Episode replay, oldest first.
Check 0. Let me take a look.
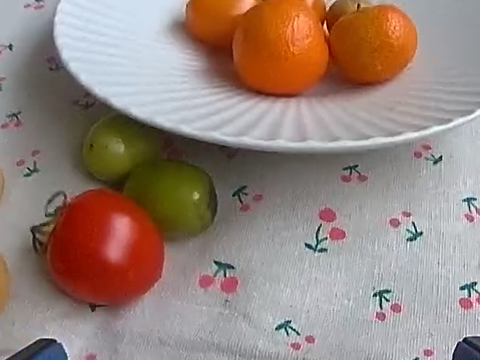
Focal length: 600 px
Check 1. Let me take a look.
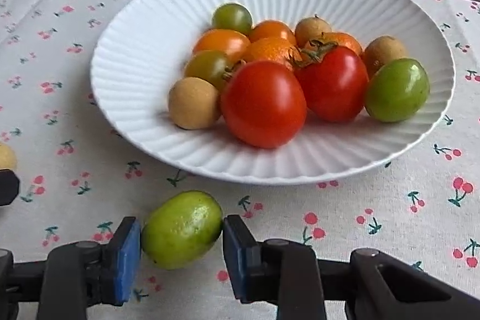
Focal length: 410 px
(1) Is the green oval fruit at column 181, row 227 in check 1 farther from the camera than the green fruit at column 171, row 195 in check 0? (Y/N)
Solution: N
